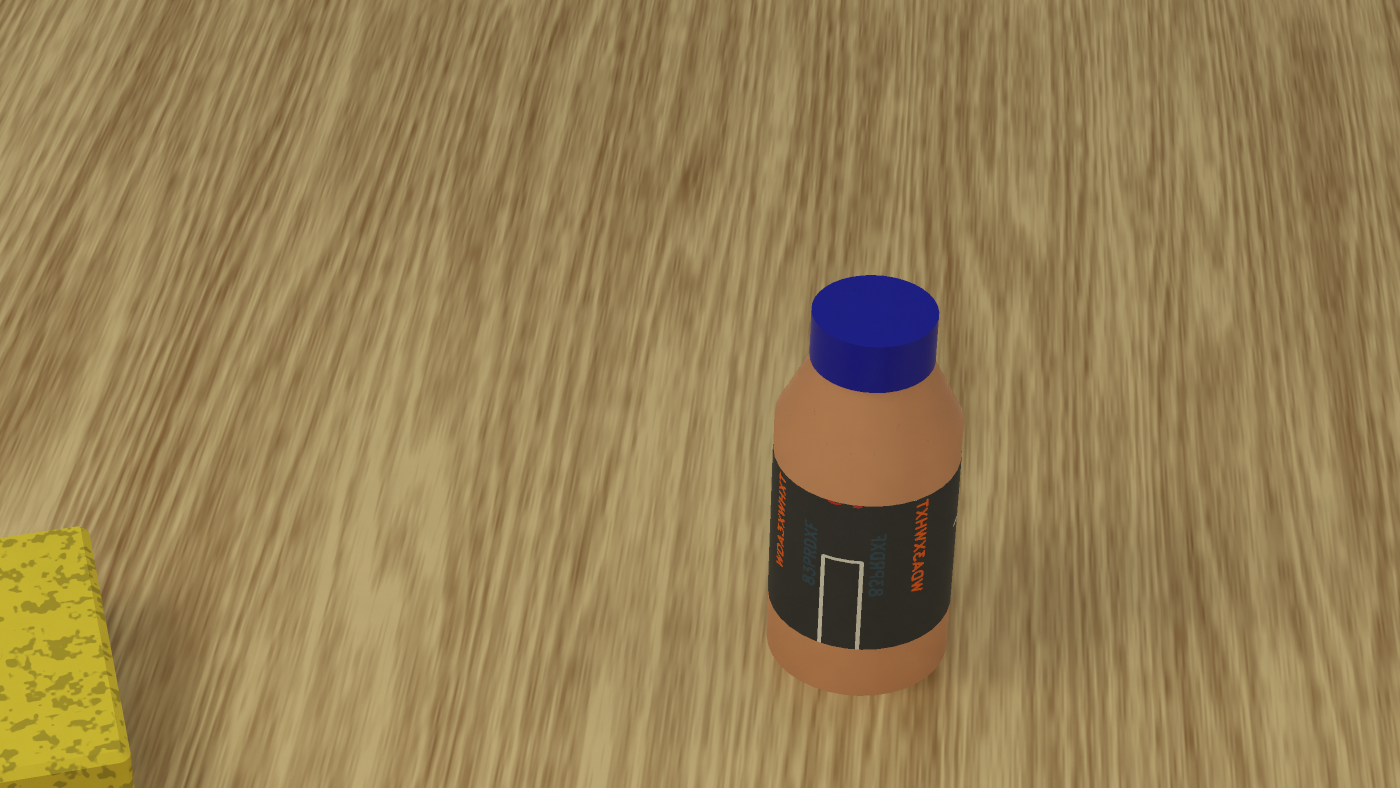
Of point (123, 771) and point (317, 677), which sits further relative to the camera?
point (317, 677)

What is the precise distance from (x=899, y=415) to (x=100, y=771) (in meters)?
0.201

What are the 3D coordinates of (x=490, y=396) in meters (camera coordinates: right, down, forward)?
(-0.058, 0.001, 0.891)

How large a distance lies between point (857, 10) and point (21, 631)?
0.420 m

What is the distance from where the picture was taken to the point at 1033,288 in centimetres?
93.8

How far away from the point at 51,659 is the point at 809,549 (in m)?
0.181

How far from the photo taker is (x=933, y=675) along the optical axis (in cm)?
79.8

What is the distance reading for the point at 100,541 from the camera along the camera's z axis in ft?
2.743

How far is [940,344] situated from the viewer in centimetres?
91.5

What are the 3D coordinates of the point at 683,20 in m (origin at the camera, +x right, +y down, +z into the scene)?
(-0.005, -0.124, 1.064)

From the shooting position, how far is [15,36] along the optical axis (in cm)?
104.9

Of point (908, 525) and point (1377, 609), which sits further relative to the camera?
point (1377, 609)

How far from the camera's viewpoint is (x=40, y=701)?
0.740 m

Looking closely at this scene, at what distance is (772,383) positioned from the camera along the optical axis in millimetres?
898

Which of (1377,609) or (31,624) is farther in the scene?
(1377,609)

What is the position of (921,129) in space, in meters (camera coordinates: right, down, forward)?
(0.070, -0.083, 1.010)

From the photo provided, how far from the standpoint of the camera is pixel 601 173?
98.6 centimetres

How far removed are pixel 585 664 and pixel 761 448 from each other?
0.101 metres

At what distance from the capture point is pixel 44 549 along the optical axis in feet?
2.575

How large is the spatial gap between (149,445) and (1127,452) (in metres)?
0.266

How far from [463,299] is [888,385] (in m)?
0.216
